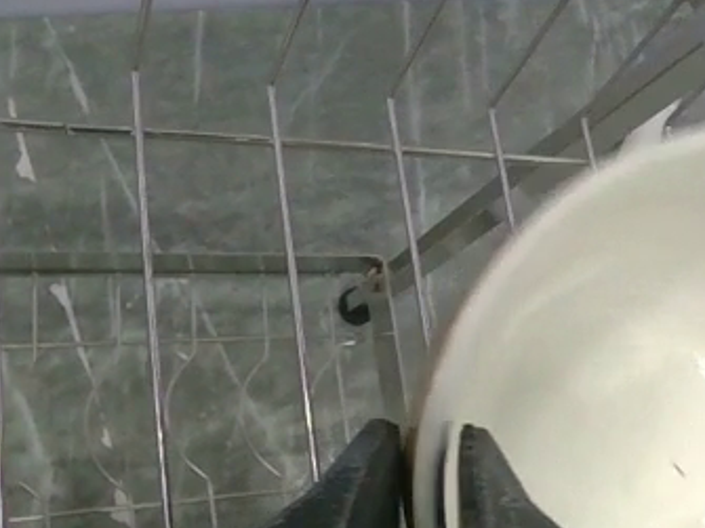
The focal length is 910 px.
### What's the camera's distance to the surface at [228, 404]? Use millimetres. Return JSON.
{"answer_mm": 528}

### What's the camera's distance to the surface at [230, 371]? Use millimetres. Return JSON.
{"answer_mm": 535}

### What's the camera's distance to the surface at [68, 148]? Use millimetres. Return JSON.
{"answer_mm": 545}

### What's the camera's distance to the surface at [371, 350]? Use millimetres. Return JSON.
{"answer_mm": 570}

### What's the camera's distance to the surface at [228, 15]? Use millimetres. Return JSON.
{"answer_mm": 611}

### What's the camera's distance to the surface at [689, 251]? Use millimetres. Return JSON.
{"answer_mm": 153}

